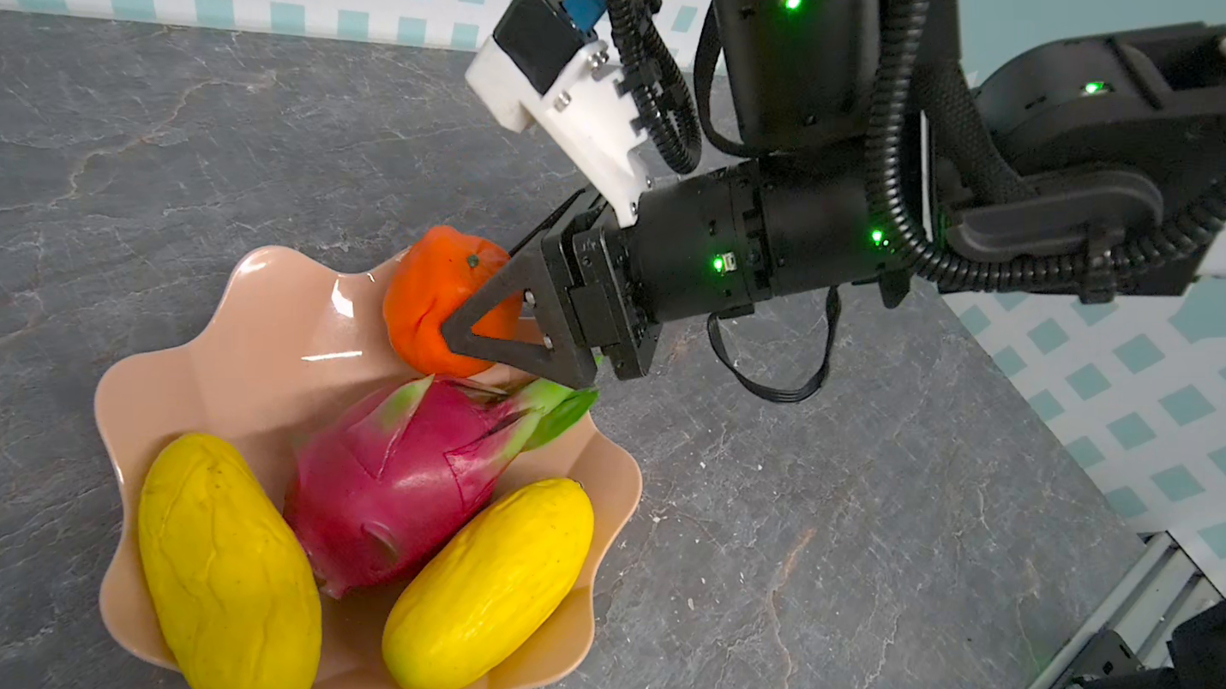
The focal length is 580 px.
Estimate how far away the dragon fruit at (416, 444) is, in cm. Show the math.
Physical size: about 7.0 cm
Edges: (370, 395), (478, 510)
Size in the image = sqrt((478 - 370)^2 + (510 - 395)^2) = 158 px
Distance from the camera = focal length * physical size / size in the image = 580 * 7.0 / 158 = 25.7 cm
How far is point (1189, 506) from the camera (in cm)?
58.7
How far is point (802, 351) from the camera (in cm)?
54.1
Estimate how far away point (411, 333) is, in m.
0.295
